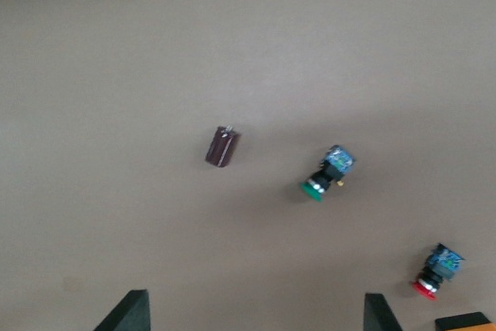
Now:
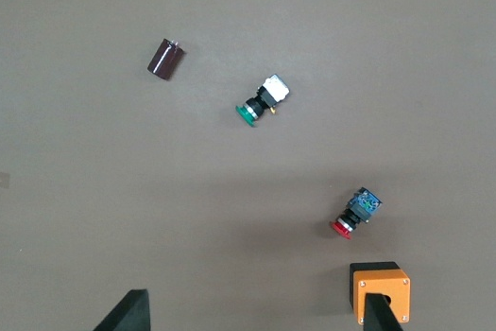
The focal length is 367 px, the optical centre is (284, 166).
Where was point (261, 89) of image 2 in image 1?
[324, 163]
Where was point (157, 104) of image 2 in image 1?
[218, 191]
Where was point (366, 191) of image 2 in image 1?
[445, 249]
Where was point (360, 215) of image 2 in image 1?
[442, 274]
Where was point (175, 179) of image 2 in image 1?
[246, 261]
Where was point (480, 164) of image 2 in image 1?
out of view
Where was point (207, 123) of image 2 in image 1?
[271, 202]
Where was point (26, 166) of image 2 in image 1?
[97, 269]
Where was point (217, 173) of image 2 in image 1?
[288, 250]
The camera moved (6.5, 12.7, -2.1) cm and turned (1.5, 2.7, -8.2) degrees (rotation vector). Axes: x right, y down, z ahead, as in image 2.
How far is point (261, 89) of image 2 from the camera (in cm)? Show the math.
Match in image 1: (324, 163)
Lens distortion: small
With the camera's turn undone = (324, 163) rotated by (-1.5, -2.7, 8.2) degrees = (306, 177)
Parallax in y = 177 - 89 = 88 px
Pixels from centre = 177 - 166 = 11 px
Depth = (focal length * move down - pixels from centre * move ahead) / parallax = (367 * 12.7 - 11 * (-2.1)) / 88 = (4660.9 - (-23.1)) / 88 = 4684 / 88 = 53.2 cm
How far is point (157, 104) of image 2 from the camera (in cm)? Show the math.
Match in image 1: (218, 191)
Lens distortion: small
With the camera's turn undone = (218, 191) rotated by (-1.5, -2.7, 8.2) degrees = (196, 190)
Parallax in y = 190 - 104 = 86 px
Pixels from centre = 190 - 166 = 24 px
Depth = (focal length * move down - pixels from centre * move ahead) / parallax = (367 * 12.7 - 24 * (-2.1)) / 86 = (4660.9 - (-50.4)) / 86 = 4711.3 / 86 = 54.8 cm
